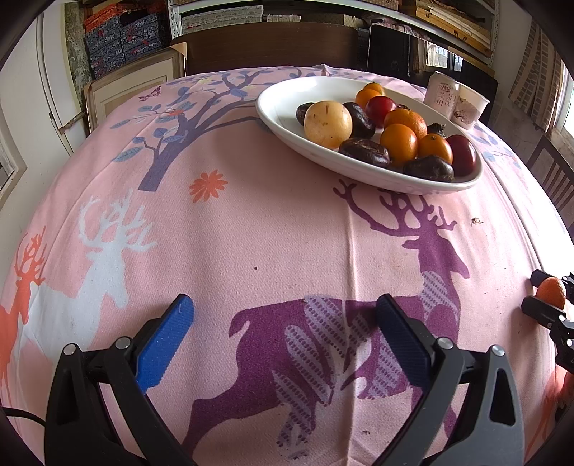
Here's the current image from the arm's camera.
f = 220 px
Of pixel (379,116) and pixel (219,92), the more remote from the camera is pixel (219,92).
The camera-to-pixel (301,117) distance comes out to nineteen centimetres.
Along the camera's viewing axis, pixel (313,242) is fourteen centimetres out.
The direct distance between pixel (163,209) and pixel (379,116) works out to twenty-four centimetres.
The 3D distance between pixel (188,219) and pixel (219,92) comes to twenty-eight centimetres.
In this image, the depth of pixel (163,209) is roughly fifteen centimetres.
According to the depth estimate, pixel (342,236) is fourteen centimetres from the camera.
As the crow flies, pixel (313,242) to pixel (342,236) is two centimetres.
